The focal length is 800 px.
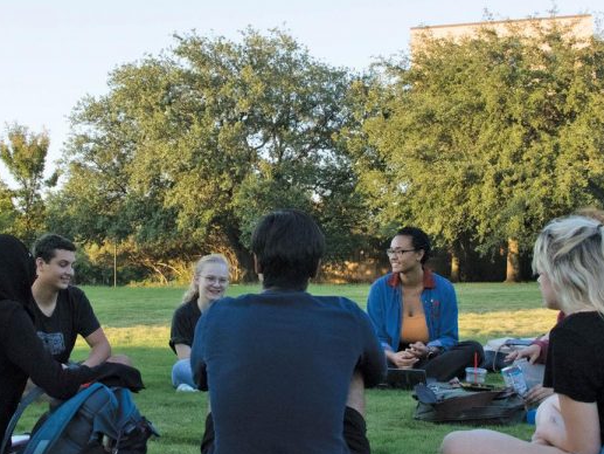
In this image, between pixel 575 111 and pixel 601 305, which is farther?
pixel 575 111

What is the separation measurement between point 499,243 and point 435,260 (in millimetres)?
6283

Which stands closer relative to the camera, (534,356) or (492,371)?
(534,356)

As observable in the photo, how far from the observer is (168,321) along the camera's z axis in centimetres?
1503

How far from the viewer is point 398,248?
23.7ft

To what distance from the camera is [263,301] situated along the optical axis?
324cm

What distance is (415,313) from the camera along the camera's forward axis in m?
7.64

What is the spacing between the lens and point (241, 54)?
1409 inches

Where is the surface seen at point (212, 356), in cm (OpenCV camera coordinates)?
(-37, 53, 330)

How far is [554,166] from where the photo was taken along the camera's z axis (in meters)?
28.8

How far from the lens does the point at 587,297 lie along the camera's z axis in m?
3.40

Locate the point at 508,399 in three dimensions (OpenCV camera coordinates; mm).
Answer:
(1489, 1241, 5919)

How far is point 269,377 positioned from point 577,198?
27139 mm

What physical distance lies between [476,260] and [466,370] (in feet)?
104

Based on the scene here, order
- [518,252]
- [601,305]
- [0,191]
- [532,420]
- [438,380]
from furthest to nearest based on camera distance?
1. [0,191]
2. [518,252]
3. [438,380]
4. [532,420]
5. [601,305]

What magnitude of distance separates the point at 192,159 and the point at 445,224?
11.1 meters

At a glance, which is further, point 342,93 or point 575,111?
point 342,93

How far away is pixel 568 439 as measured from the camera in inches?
138

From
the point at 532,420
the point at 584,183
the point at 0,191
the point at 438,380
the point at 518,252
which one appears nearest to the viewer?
the point at 532,420

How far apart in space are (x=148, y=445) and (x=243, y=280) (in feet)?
104

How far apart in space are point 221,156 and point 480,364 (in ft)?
90.7

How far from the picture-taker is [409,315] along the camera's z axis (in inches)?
301

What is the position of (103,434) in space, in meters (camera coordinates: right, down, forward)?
(-0.91, 0.95, 3.64)
